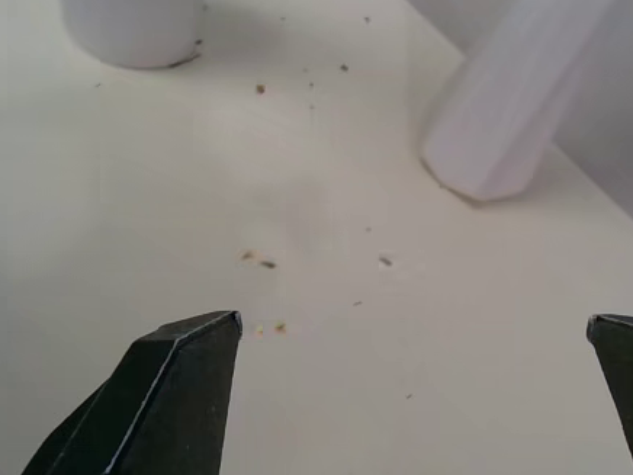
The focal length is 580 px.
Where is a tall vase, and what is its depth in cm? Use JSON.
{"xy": [503, 105], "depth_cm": 30.7}
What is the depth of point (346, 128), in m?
0.361
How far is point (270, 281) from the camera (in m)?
0.288
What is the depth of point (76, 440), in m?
0.062
